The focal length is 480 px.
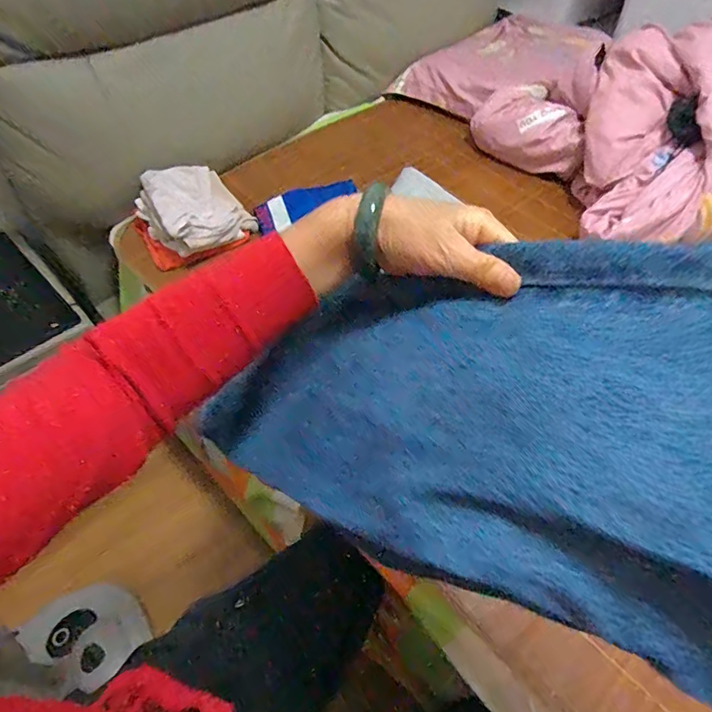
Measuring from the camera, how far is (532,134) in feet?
3.555

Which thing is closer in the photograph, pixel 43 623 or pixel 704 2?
pixel 43 623

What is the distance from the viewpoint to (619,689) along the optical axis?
1.703 ft

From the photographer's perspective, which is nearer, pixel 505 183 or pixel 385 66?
pixel 505 183

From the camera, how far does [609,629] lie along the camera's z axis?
20.5 cm

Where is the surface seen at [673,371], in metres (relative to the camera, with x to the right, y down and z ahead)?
(0.147, 0.007, 0.221)

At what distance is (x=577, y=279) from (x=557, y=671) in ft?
1.643

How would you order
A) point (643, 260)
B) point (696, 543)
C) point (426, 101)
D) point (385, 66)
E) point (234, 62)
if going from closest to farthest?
point (696, 543) < point (643, 260) < point (234, 62) < point (426, 101) < point (385, 66)

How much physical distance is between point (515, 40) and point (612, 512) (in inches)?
60.25

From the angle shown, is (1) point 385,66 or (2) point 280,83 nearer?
(2) point 280,83

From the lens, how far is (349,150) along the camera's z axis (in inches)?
50.87

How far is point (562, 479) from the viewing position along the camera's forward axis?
207mm

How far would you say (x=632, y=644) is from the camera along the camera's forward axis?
7.94 inches

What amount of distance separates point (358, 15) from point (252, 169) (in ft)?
2.051

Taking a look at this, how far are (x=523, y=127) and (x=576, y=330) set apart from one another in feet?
3.262

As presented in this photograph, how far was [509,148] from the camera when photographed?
3.639ft

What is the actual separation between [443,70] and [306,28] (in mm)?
402

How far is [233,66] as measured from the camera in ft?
3.476

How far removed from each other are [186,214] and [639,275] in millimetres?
778

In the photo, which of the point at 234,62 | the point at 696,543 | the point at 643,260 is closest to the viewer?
the point at 696,543

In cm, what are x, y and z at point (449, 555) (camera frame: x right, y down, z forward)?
(4.5, 9.5, 22.9)

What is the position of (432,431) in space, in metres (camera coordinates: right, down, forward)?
(0.044, 0.044, 0.275)

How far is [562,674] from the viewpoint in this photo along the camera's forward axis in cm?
54.8
